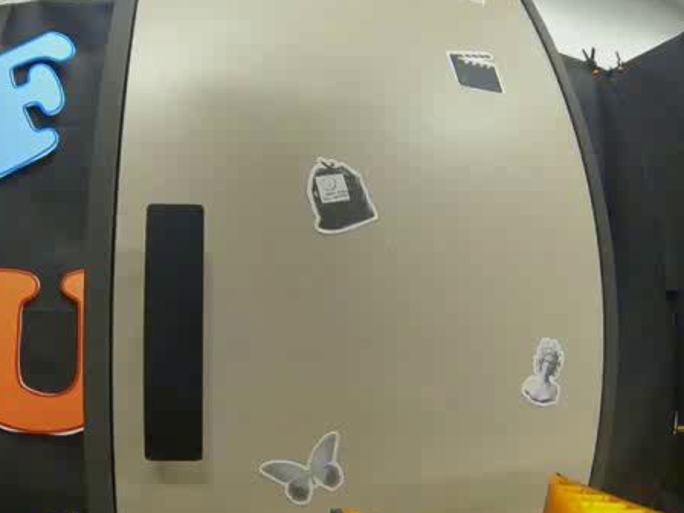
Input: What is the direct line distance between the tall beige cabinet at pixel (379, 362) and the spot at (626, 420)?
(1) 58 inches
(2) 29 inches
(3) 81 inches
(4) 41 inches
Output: 4
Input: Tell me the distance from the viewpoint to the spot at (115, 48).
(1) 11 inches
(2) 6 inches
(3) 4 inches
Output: 1
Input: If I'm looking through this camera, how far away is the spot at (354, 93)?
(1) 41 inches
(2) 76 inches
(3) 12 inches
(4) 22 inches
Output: 3
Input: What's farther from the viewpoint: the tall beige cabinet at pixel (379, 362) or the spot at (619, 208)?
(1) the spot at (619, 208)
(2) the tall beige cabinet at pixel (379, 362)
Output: 1
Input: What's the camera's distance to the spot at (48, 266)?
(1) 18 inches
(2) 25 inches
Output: 2
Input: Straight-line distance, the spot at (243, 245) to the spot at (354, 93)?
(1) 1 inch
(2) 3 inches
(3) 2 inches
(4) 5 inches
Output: 4
